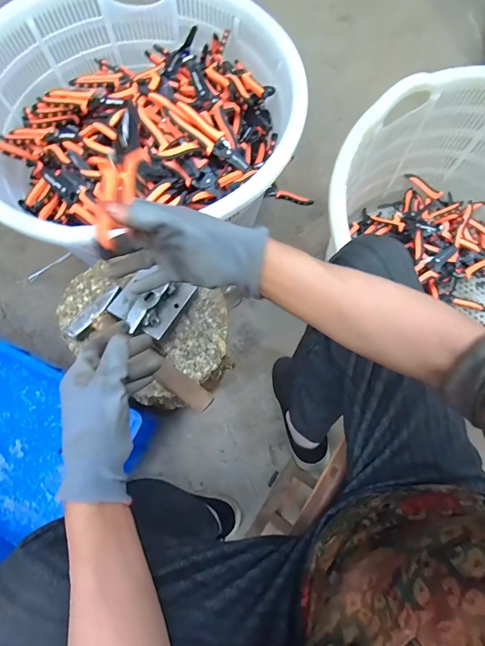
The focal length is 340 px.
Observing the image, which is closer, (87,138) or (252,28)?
(87,138)

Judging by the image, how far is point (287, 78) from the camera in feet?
2.079

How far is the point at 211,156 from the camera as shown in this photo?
600 mm

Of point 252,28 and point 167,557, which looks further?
point 252,28

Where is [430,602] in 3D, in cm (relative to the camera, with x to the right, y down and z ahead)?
(11.6, 17.3, 20.8)

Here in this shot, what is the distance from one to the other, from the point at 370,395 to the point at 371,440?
6.0 centimetres

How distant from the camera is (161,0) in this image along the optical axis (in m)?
0.729

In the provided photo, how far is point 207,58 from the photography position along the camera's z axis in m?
0.713

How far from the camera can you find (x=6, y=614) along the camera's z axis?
26.5 centimetres

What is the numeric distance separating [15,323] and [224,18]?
2.711ft

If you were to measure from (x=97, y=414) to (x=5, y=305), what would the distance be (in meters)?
0.722

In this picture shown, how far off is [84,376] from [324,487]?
1.281ft

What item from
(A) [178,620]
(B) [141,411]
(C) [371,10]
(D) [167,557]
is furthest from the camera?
(C) [371,10]

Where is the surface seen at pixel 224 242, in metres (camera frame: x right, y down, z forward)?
(-0.015, -0.065, 0.270)

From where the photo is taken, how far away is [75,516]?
0.258 m

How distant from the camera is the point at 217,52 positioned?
0.704 m

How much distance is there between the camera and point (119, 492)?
28.0cm

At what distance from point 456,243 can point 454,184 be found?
0.187 meters

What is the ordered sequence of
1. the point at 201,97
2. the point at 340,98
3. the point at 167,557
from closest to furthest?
the point at 167,557 < the point at 201,97 < the point at 340,98

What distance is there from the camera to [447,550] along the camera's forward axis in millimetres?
218

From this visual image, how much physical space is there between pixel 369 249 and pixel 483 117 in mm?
587

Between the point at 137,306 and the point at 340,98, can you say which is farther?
the point at 340,98

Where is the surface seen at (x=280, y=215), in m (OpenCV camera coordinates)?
(0.103, -0.291, 0.906)
